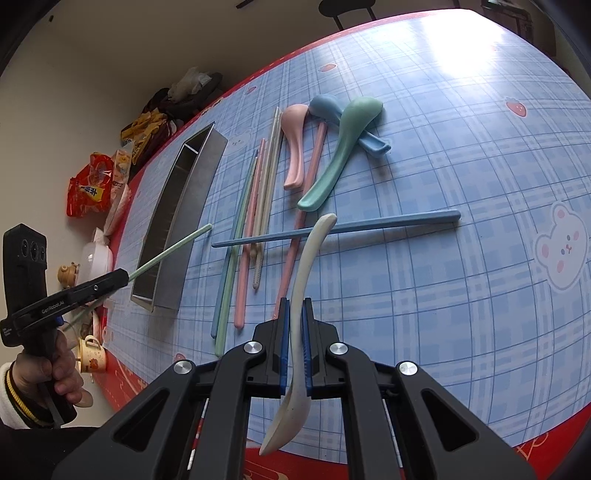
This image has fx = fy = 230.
Question: Estimate, in the real 3D scene, the distance from pixel column 335, row 150 to pixel column 258, row 380. Tell me briefly.
Answer: That's roughly 189 mm.

Question: How far does the camera sit from pixel column 361, row 69? Tell me briefly.
Answer: Depth: 228 mm.

Question: Is pixel column 191, row 192 farther from the camera than pixel column 258, row 380, or is it the other way around? Tell me briefly.
Answer: Pixel column 191, row 192.

